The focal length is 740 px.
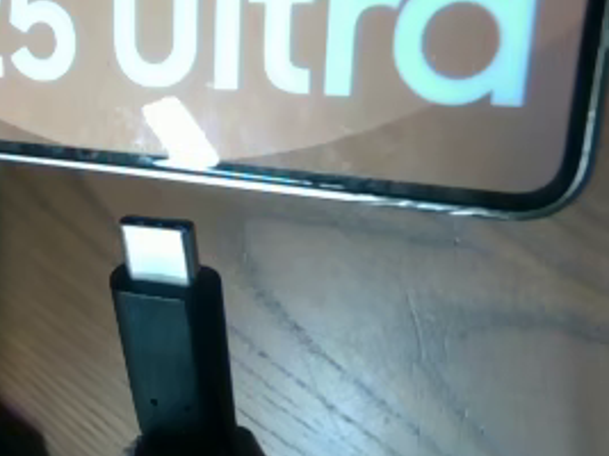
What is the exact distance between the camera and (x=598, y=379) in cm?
28.0

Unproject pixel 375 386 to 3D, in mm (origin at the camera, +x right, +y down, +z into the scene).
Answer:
(27, 64, 308)

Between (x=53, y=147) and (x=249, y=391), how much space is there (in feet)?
0.89

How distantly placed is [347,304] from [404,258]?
30 millimetres

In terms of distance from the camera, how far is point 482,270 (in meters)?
0.29

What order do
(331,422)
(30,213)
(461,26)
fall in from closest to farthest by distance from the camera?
1. (461,26)
2. (331,422)
3. (30,213)

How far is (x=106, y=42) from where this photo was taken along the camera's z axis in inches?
2.62

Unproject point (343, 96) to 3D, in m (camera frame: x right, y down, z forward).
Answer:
(0.003, -0.011, 0.064)

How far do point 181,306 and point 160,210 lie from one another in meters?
0.26

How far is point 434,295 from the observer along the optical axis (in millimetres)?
297

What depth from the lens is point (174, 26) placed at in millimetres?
65

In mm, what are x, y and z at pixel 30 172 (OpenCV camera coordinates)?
(-141, -29, 364)

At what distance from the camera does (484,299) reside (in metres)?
0.29

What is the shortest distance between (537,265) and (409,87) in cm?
23.4

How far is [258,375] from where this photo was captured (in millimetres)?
327

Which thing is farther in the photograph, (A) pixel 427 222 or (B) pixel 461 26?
(A) pixel 427 222

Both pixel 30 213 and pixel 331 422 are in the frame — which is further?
pixel 30 213

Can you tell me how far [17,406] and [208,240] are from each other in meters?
0.15

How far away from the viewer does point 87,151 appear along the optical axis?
0.233 ft

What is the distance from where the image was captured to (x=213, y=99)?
0.216 ft

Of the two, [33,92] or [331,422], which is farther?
[331,422]

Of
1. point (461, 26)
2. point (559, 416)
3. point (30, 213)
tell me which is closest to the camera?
point (461, 26)
